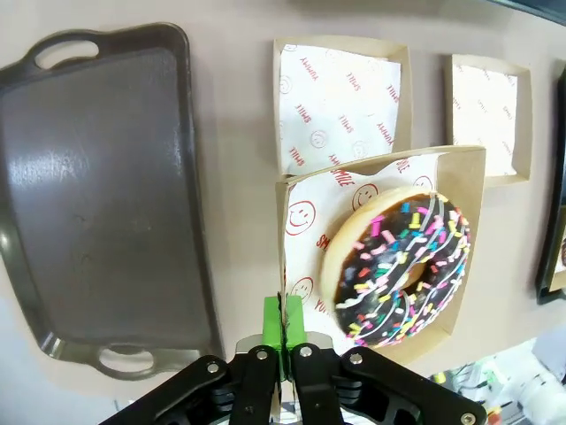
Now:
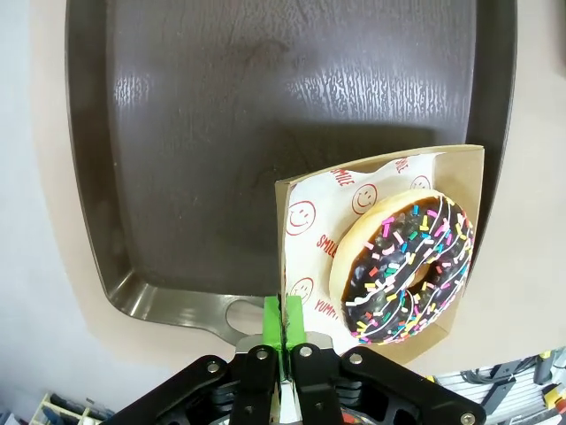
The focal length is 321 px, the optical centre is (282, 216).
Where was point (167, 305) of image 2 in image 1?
[68, 352]
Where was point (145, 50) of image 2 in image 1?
[27, 220]
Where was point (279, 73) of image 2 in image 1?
[83, 231]
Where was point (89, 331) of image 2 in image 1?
[36, 371]
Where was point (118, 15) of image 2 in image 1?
[11, 199]
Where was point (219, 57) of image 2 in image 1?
[57, 225]
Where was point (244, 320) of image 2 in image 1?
[105, 361]
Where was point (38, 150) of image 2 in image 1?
out of view
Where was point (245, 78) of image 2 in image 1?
[70, 235]
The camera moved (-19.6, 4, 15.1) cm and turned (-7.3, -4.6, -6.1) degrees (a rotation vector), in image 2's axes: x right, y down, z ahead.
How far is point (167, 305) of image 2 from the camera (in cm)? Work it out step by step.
Match in image 1: (68, 352)
Lens distortion: too large to triangulate
Estimated depth ≈ 25.0 cm
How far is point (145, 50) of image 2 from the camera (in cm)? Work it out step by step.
Match in image 1: (27, 220)
Lens distortion: too large to triangulate
Estimated depth ≈ 17.6 cm
